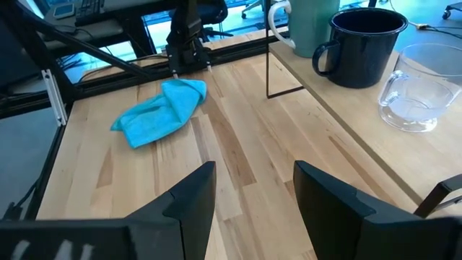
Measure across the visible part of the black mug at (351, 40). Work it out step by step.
True span ≈ 9.2 cm
Opposite edges: (331, 30), (388, 59)
Span in pixels = √((388 − 331)² + (59 − 30)²) = 64 px
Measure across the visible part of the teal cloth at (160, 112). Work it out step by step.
True span ≈ 25.0 cm
Opposite edges: (127, 139), (202, 80)
Span in pixels = √((202 − 127)² + (139 − 80)²) = 95 px
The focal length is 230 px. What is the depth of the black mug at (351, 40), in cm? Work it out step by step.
Distance from the camera = focal length × true span / span in pixels = 230 × 9.2 / 64 = 33.1 cm
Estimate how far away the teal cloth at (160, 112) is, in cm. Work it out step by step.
Distance from the camera = focal length × true span / span in pixels = 230 × 25.0 / 95 = 60.5 cm
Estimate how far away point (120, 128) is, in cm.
58.2
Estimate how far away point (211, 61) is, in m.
0.770
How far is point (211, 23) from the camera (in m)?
2.551
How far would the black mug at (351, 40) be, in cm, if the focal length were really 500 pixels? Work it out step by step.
Distance from the camera = focal length × true span / span in pixels = 500 × 9.2 / 64 = 71.9 cm
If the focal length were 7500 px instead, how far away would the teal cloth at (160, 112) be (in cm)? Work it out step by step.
Distance from the camera = focal length × true span / span in pixels = 7500 × 25.0 / 95 = 1973.7 cm
